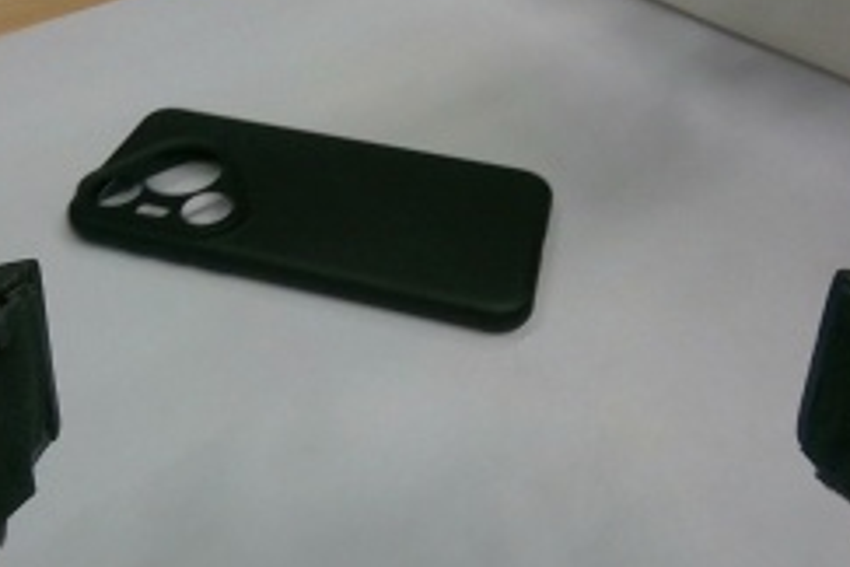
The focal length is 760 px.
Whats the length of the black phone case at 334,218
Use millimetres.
It's about 160mm long.

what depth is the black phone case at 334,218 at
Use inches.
It's 10in away.

